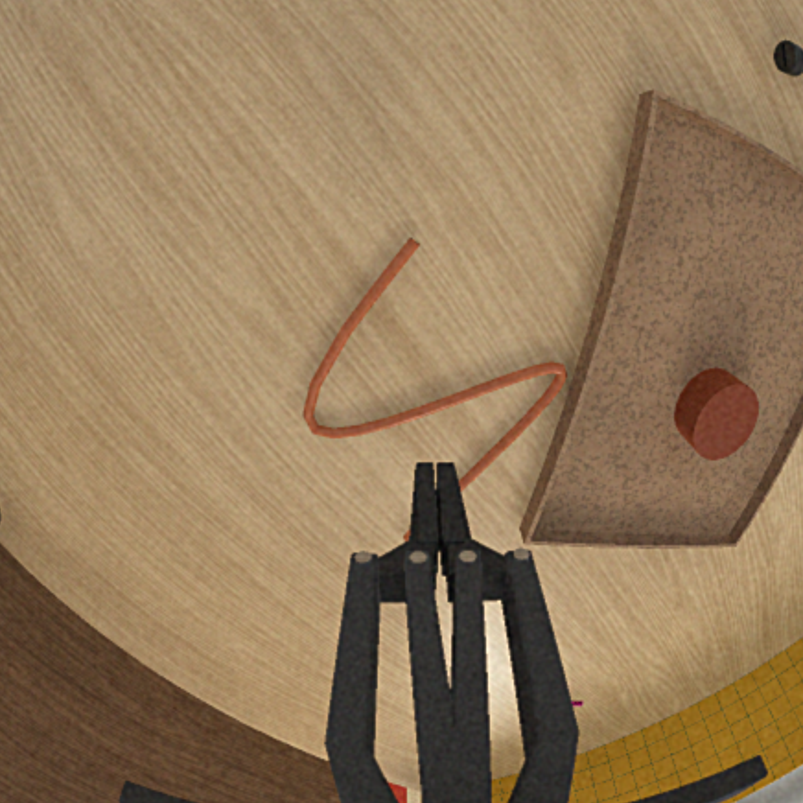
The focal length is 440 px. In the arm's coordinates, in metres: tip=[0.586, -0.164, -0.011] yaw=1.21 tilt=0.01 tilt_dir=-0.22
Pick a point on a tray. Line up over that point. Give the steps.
Tray: at (687, 310)
Spot straight below the gripper: (429, 413)
Gap right in the picture ≈ 0.126 m
Gap up in the picture ≈ 0.056 m
Picture right, in the arm's axes = (cos(yaw), sin(yaw)) = (cos(1.21), sin(1.21)) = (0.353, 0.936)
Picture up, in the arm's axes = (-sin(yaw), cos(yaw)) = (-0.936, 0.353)
Move = gap right × picture right + gap up × picture up = 0.126 × (0.353, 0.936) + 0.056 × (-0.936, 0.353) = (-0.008, 0.138) m
Goal = tip + move = (0.586, -0.164) + (-0.008, 0.138) = (0.578, -0.026) m
Distance to move = √((-0.008)² + 0.138²) = 0.138 m
Lined up to begin with (within 0.02 m)? 0.138 ≥ 0.02, so no
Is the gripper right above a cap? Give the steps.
Cap: at (715, 413)
Spot straight below the gripper: (429, 413)
Gap right in the picture ≈ 0.143 m
Gap up in the picture ≈ 0.010 m
Picture right, in the arm's axes = (cos(yaw), sin(yaw)) = (cos(1.21), sin(1.21)) = (0.353, 0.936)
Picture up, in the arm's axes = (-sin(yaw), cos(yaw)) = (-0.936, 0.353)
Move = gap right × picture right + gap up × picture up = 0.143 × (0.353, 0.936) + 0.010 × (-0.936, 0.353) = (0.041, 0.137) m
Goal = tip + move = (0.586, -0.164) + (0.041, 0.137) = (0.627, -0.027) m
Distance to move = √(0.041² + 0.137²) = 0.143 m
Lined up (within 0.02 m)? 0.143 ≥ 0.02, so no
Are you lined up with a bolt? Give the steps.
Bolt: at (787, 67)
Spot straight below the gripper: (429, 413)
Gap right in the picture ≈ 0.178 m
Gap up in the picture ≈ 0.193 m
Picture right, in the arm's axes = (cos(yaw), sin(yaw)) = (cos(1.21), sin(1.21)) = (0.353, 0.936)
Picture up, in the arm's axes = (-sin(yaw), cos(yaw)) = (-0.936, 0.353)
Move = gap right × picture right + gap up × picture up = 0.178 × (0.353, 0.936) + 0.193 × (-0.936, 0.353) = (-0.118, 0.235) m
Goal = tip + move = (0.586, -0.164) + (-0.118, 0.235) = (0.468, 0.071) m
Distance to move = √((-0.118)² + 0.235²) = 0.263 m
Lined up (within 0.02 m)? 0.263 ≥ 0.02, so no
